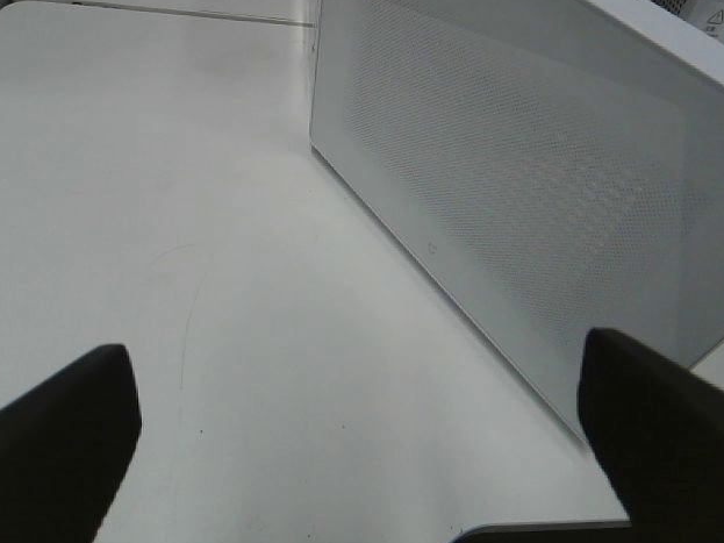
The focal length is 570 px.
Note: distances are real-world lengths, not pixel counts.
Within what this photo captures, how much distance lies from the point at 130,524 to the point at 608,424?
0.300 m

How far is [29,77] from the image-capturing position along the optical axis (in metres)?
0.570

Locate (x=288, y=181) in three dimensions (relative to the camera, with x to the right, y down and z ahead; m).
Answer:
(-0.066, -0.081, 0.513)

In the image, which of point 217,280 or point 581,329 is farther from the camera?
point 217,280

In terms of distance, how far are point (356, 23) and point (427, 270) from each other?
19.2cm

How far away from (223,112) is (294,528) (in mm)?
395

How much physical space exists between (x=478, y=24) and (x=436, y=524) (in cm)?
28.7

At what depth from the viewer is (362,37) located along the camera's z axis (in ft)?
1.325

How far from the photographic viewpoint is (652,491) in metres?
0.100

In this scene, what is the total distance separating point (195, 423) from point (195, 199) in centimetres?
20.2

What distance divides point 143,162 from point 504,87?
0.337m

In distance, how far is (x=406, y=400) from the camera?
393 millimetres

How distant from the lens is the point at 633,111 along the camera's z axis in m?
0.258

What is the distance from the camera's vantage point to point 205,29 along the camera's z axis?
25.93 inches

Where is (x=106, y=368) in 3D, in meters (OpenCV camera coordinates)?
(-0.048, 0.018, 0.109)

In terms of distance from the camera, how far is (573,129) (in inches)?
11.38

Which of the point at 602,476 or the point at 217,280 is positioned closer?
the point at 602,476

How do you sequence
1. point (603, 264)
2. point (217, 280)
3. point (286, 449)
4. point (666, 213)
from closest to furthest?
point (666, 213), point (603, 264), point (286, 449), point (217, 280)

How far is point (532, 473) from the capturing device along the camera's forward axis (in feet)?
1.221

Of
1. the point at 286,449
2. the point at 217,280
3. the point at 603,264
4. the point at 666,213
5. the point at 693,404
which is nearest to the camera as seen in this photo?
the point at 693,404

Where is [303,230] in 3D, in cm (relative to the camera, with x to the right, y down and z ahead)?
(-4.9, -3.4, 47.9)

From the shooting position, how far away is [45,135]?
52.0cm

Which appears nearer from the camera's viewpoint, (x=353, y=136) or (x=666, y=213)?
(x=666, y=213)
